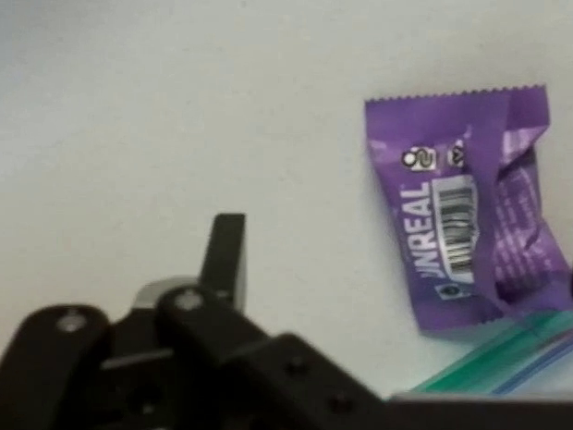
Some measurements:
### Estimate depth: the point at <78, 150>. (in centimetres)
~20.8 centimetres

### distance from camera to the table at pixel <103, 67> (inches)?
~7.7 inches

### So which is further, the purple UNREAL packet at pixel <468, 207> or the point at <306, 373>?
The purple UNREAL packet at pixel <468, 207>

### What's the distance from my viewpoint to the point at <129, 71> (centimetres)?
~19.6 centimetres

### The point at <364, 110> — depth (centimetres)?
~19.1 centimetres

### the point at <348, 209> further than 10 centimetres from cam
Yep

